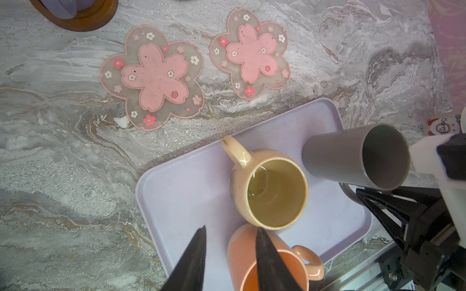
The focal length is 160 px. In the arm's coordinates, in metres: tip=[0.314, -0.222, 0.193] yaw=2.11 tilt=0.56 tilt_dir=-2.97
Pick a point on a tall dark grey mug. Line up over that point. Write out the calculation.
Tall dark grey mug: pixel (335, 161)
Where the gripper would land: (205, 182)
Gap right in the picture ~ 0.180 m
Gap up in the picture ~ 0.033 m
Picture right, in the arm's axes = (cos(yaw), sin(yaw)) = (cos(2.11), sin(2.11)) = (-0.513, 0.858)
Picture up, in the arm's axes = (-sin(yaw), cos(yaw)) = (-0.858, -0.513)
Move = gap right * picture right + gap up * picture up = 0.180 * (-0.513, 0.858) + 0.033 * (-0.858, -0.513) = (-0.121, 0.138) m
Target = tip + move = (0.314, -0.222) + (-0.121, 0.138) = (0.193, -0.084) m
Length of the move = sqrt((-0.121)**2 + 0.138**2) = 0.184 m
Lined up to begin with (within 0.02 m)? 0.184 >= 0.02, so no
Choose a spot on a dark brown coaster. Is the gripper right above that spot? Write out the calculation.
Dark brown coaster: pixel (83, 21)
Where the gripper would land: (205, 182)
Gap right in the picture ~ -0.173 m
Gap up in the picture ~ 0.221 m
Picture right, in the arm's axes = (cos(yaw), sin(yaw)) = (cos(2.11), sin(2.11)) = (-0.513, 0.858)
Picture up, in the arm's axes = (-sin(yaw), cos(yaw)) = (-0.858, -0.513)
Move = gap right * picture right + gap up * picture up = -0.173 * (-0.513, 0.858) + 0.221 * (-0.858, -0.513) = (-0.101, -0.262) m
Target = tip + move = (0.314, -0.222) + (-0.101, -0.262) = (0.213, -0.484) m
Length of the move = sqrt((-0.101)**2 + (-0.262)**2) = 0.281 m
Lined up (within 0.02 m)? 0.281 >= 0.02, so no
